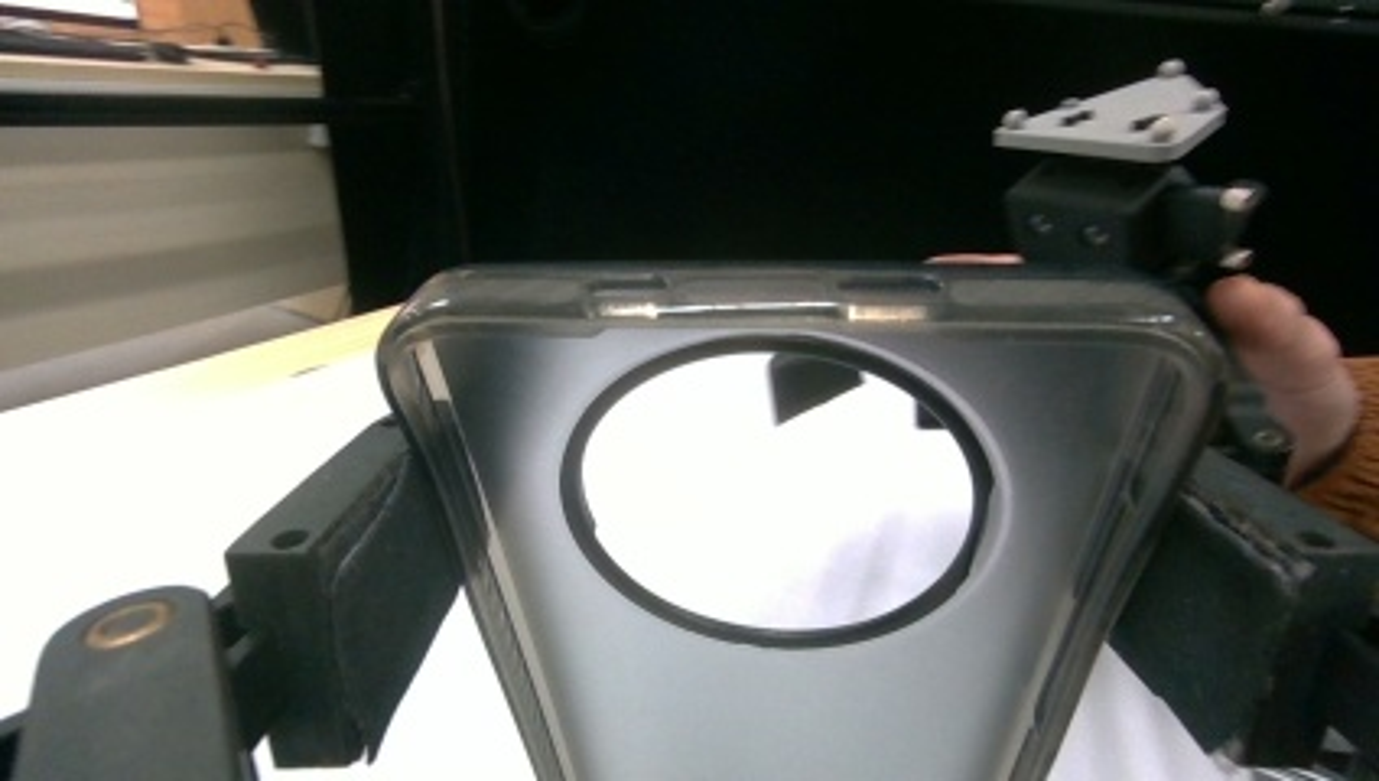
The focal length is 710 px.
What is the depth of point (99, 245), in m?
1.284
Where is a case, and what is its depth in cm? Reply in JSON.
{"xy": [1061, 366], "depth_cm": 6.5}
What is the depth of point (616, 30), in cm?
135.0
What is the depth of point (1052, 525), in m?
0.073
